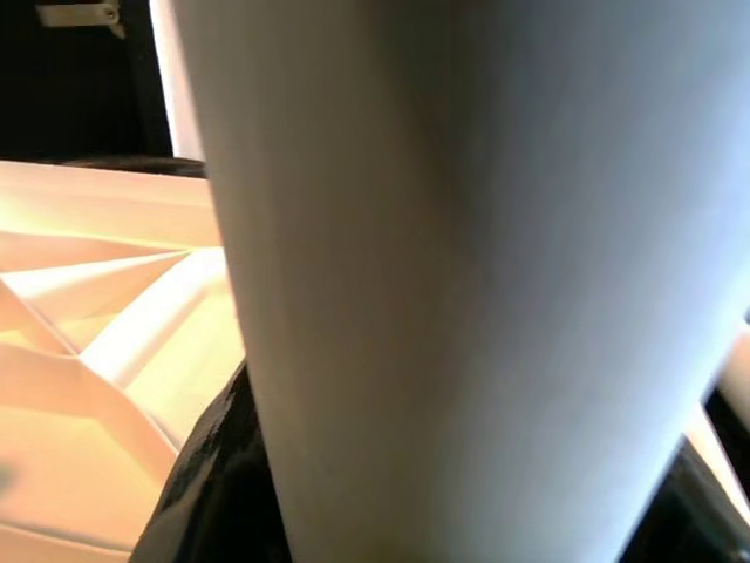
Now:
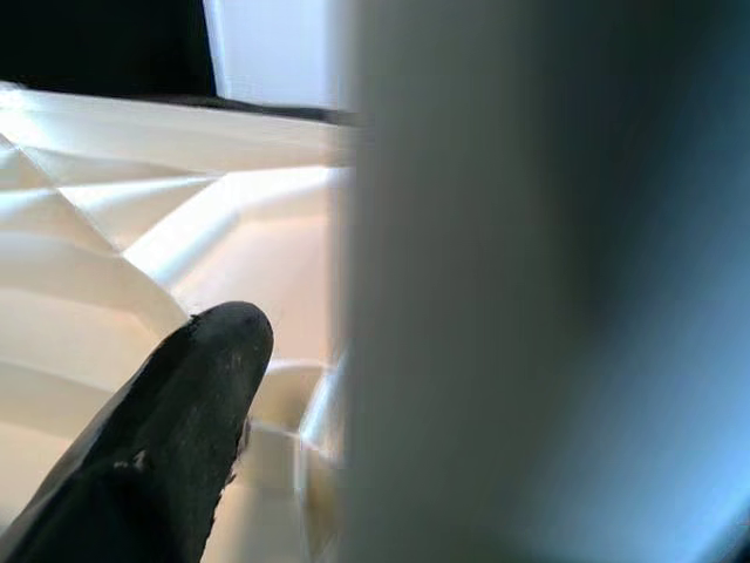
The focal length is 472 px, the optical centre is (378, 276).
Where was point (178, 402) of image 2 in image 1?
out of view
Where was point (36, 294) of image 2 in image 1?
out of view
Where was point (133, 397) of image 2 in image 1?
on the gripper
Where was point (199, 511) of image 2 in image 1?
on the gripper
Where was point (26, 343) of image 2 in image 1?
out of view
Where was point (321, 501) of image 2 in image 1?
out of view
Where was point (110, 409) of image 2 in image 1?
on the gripper
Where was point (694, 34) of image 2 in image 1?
on the gripper
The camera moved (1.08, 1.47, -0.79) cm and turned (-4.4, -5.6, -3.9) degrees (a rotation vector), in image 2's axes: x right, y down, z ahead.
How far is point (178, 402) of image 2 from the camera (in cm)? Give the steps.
Same point in image 1: out of view, so can't triangulate
Depth by eye: about 6.6 cm
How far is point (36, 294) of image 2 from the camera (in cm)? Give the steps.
Same point in image 1: out of view, so can't triangulate
Depth by eye: about 15.3 cm
